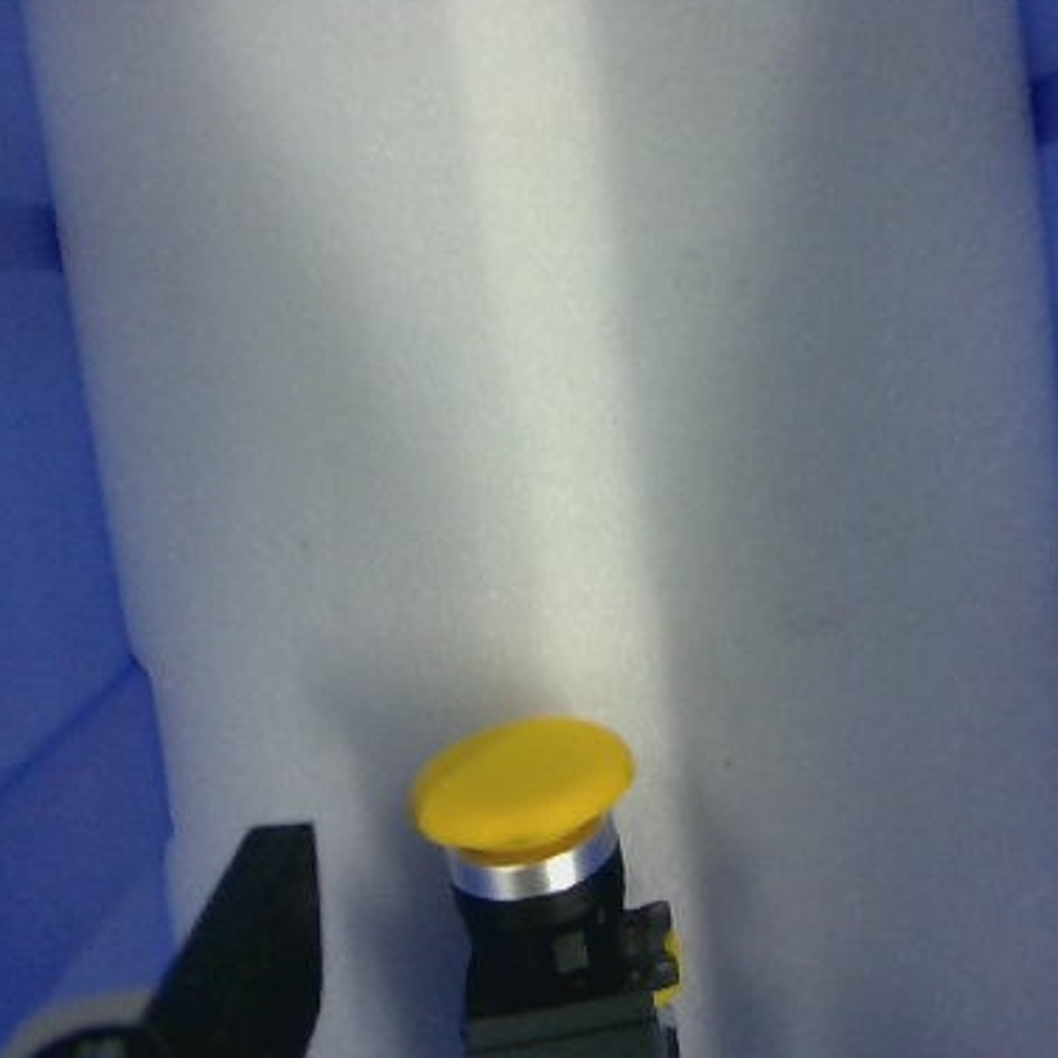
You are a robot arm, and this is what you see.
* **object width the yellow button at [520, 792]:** 1.5 inches
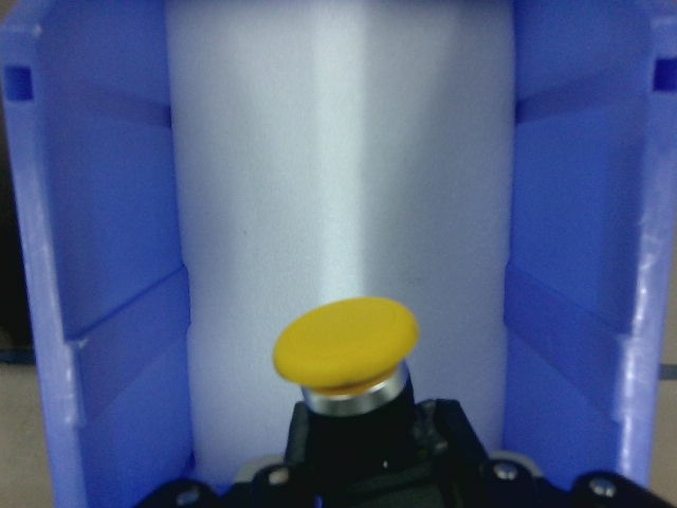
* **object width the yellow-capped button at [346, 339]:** 1.5 inches
